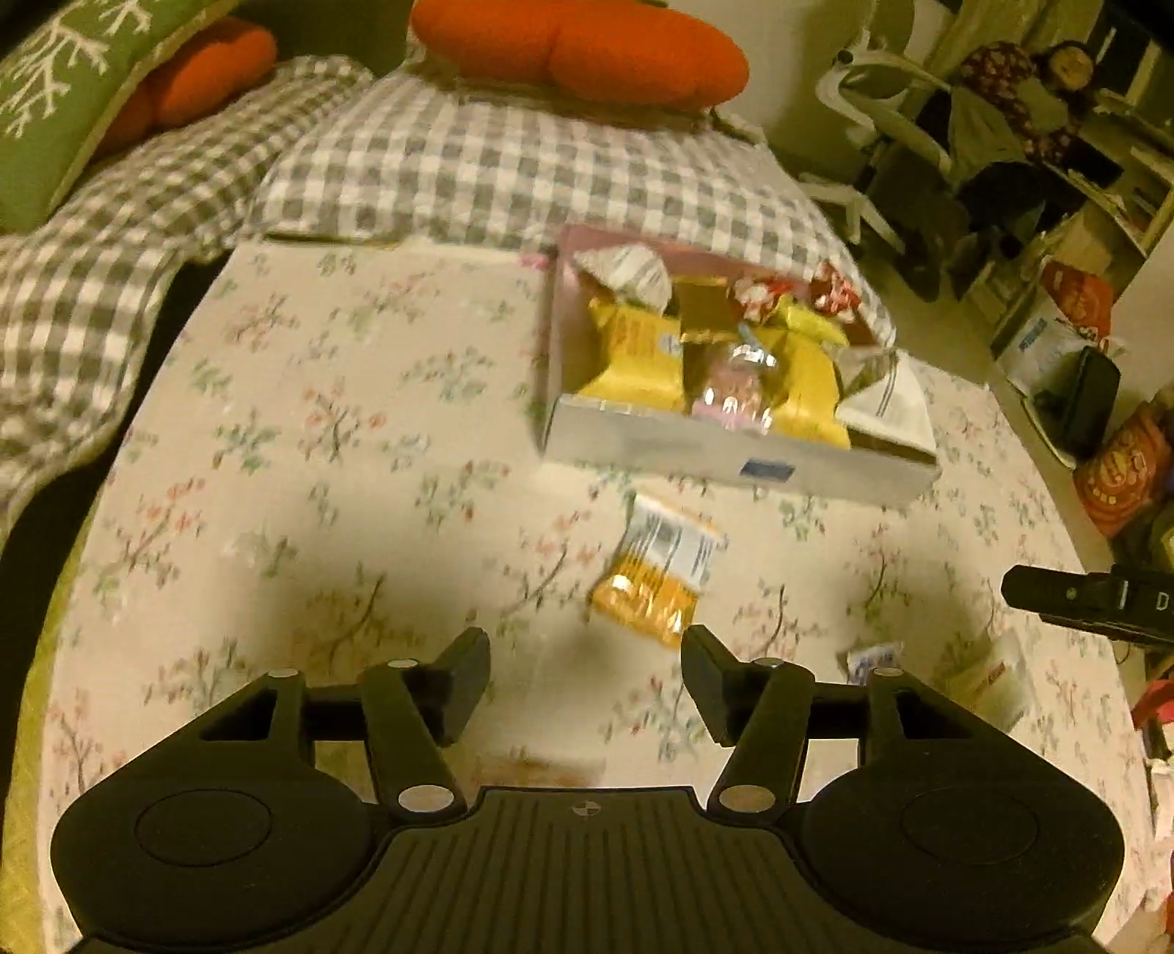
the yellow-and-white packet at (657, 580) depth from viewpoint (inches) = 10
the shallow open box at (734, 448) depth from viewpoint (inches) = 11
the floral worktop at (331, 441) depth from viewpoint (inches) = 10
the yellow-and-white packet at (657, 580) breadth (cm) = 5
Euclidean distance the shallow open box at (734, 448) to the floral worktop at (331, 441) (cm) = 21
